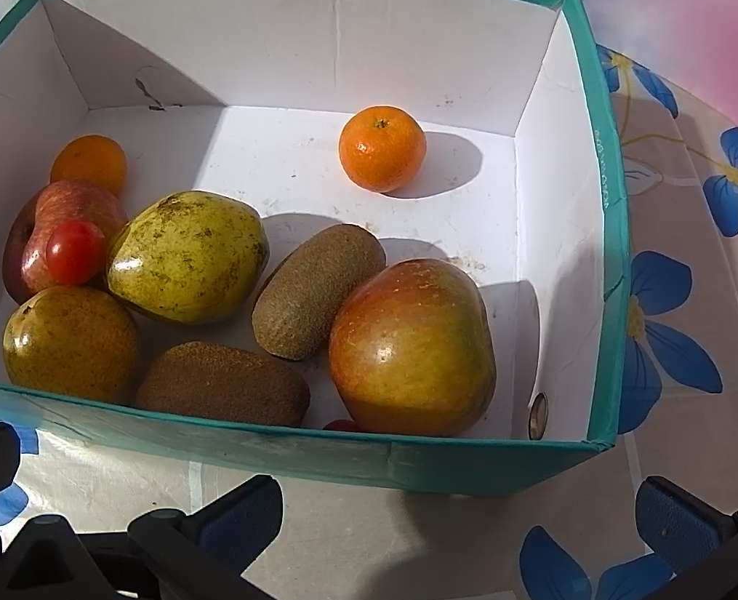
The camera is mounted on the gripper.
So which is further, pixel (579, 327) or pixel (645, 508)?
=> Pixel (579, 327).
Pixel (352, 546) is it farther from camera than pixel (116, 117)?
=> No.
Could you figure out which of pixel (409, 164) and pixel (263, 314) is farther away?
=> Pixel (409, 164).
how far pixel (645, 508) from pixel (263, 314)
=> 15.6 centimetres.
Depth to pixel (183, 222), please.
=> 20.2 centimetres.
